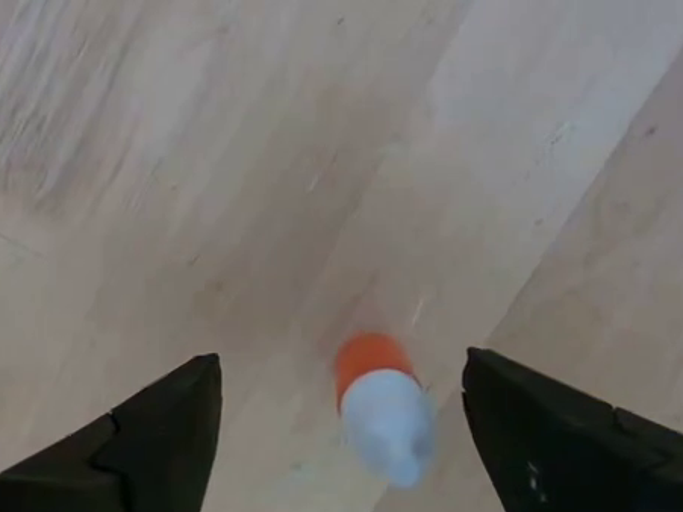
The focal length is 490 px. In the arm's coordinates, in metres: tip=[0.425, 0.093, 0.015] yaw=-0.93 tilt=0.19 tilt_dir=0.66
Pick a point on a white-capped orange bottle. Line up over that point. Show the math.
White-capped orange bottle: pixel (382, 396)
Going straight down, the gripper lands at: (332, 340)
Gap right in the image ≈ 0.008 m
Gap up in the image ≈ -0.004 m
Image right, in the arm's axes = (cos(yaw), sin(yaw)) = (cos(-0.93), sin(-0.93)) = (0.598, -0.802)
Image up, in the arm's axes = (-sin(yaw), cos(yaw)) = (0.802, 0.598)
Move = gap right × image right + gap up × image up = 0.008 × (0.598, -0.802) + (-0.004) × (0.802, 0.598) = (0.002, -0.009) m
Target = tip + move = (0.425, 0.093) + (0.002, -0.009) = (0.427, 0.084) m
Length of the move = √(0.002² + (-0.009)²) = 0.009 m
Lined up before moving (within 0.02 m)? 0.009 < 0.02, so yes
